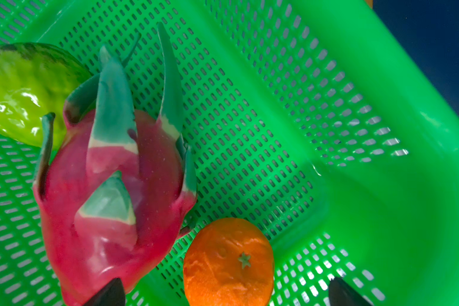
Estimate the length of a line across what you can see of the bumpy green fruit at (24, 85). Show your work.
Physical size ≈ 6.8 cm
Edge pixels: (3, 135), (43, 43)
Size in the image = √((43 − 3)² + (135 − 43)²) = 100 px
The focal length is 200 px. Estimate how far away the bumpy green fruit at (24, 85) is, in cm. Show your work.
Depth = focal length × physical size / size in the image = 200 × 6.8 / 100 = 13.6 cm
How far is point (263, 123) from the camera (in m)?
0.188
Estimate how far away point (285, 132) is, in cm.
18.5
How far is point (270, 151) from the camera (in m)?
0.189
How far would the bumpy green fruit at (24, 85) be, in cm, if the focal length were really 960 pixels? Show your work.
Depth = focal length × physical size / size in the image = 960 × 6.8 / 100 = 65.3 cm
